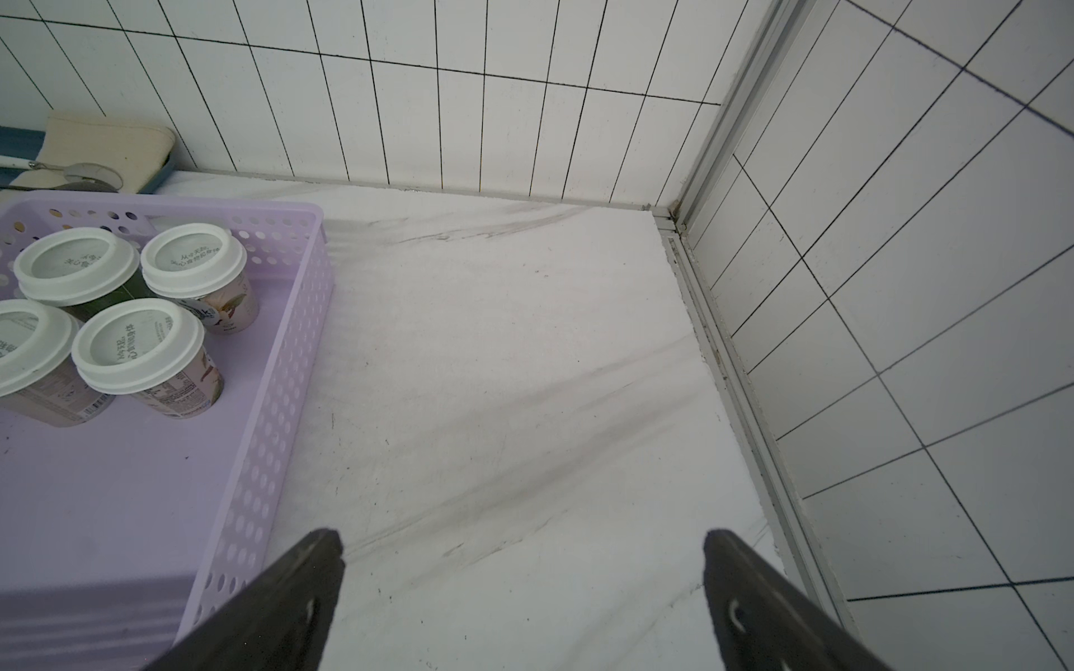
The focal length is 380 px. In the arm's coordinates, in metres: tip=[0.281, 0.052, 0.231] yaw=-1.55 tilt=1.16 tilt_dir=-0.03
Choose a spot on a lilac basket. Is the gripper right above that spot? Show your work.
Lilac basket: at (140, 499)
Going straight down, the gripper lands at: (483, 627)
Gap right in the picture ≈ -0.258 m
Gap up in the picture ≈ 0.064 m
Picture right, in the arm's axes = (cos(yaw), sin(yaw)) = (cos(-1.55), sin(-1.55)) = (0.021, -1.000)
Picture up, in the arm's axes = (-sin(yaw), cos(yaw)) = (1.000, 0.021)
Move = gap right × picture right + gap up × picture up = -0.258 × (0.021, -1.000) + 0.064 × (1.000, 0.021) = (0.059, 0.259) m
New position = tip + move = (0.281, 0.052) + (0.059, 0.259) = (0.340, 0.311) m
Length of the move = √(0.059² + 0.259²) = 0.266 m
Lined up (within 0.02 m)? 0.266 ≥ 0.02, so no
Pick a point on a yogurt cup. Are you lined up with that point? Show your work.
Yogurt cup: at (140, 355)
Going straight down, the gripper lands at: (483, 627)
Gap right in the picture ≈ -0.258 m
Gap up in the picture ≈ 0.134 m
Picture right, in the arm's axes = (cos(yaw), sin(yaw)) = (cos(-1.55), sin(-1.55)) = (0.021, -1.000)
Picture up, in the arm's axes = (-sin(yaw), cos(yaw)) = (1.000, 0.021)
Move = gap right × picture right + gap up × picture up = -0.258 × (0.021, -1.000) + 0.134 × (1.000, 0.021) = (0.129, 0.261) m
New position = tip + move = (0.281, 0.052) + (0.129, 0.261) = (0.410, 0.313) m
Length of the move = √(0.129² + 0.261²) = 0.291 m
Lined up (within 0.02 m)? 0.291 ≥ 0.02, so no
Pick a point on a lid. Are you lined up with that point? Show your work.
Lid: at (192, 259)
Going straight down, the gripper lands at: (483, 627)
Gap right in the picture ≈ -0.269 m
Gap up in the picture ≈ 0.225 m
Picture right, in the arm's axes = (cos(yaw), sin(yaw)) = (cos(-1.55), sin(-1.55)) = (0.021, -1.000)
Picture up, in the arm's axes = (-sin(yaw), cos(yaw)) = (1.000, 0.021)
Move = gap right × picture right + gap up × picture up = -0.269 × (0.021, -1.000) + 0.225 × (1.000, 0.021) = (0.219, 0.274) m
New position = tip + move = (0.281, 0.052) + (0.219, 0.274) = (0.500, 0.326) m
Length of the move = √(0.219² + 0.274²) = 0.351 m
Lined up (within 0.02 m)? 0.351 ≥ 0.02, so no
